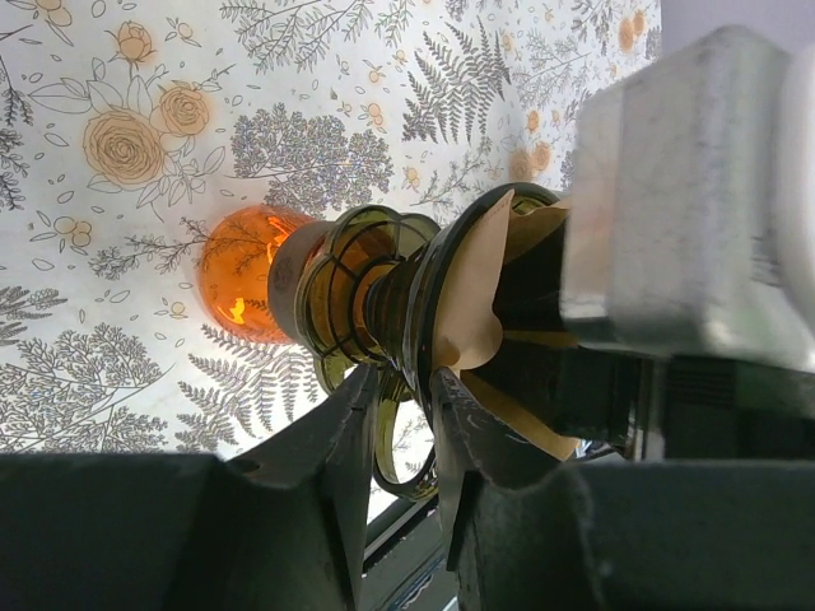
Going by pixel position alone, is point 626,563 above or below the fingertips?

below

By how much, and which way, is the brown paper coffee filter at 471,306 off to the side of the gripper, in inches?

0.8 inches to the right

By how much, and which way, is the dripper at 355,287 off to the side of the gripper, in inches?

0.8 inches to the left

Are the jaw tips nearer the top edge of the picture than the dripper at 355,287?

no

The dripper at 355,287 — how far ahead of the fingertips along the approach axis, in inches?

2.2 inches

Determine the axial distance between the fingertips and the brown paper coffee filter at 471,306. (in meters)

0.013 meters

